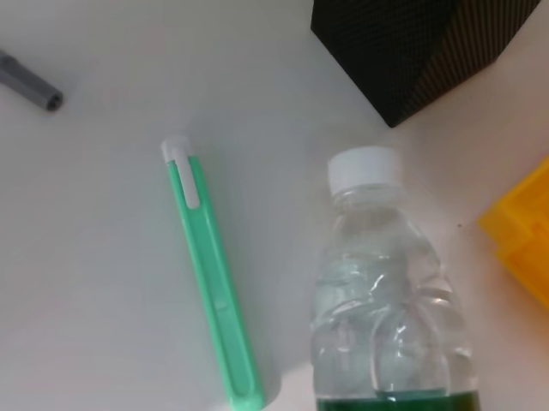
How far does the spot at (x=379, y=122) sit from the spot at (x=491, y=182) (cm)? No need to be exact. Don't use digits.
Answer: six centimetres
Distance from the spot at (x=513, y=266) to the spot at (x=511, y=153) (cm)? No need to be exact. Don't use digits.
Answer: six centimetres
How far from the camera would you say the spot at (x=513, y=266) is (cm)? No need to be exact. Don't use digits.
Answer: twenty-three centimetres
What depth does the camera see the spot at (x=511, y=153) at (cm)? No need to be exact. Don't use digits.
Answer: twenty-six centimetres
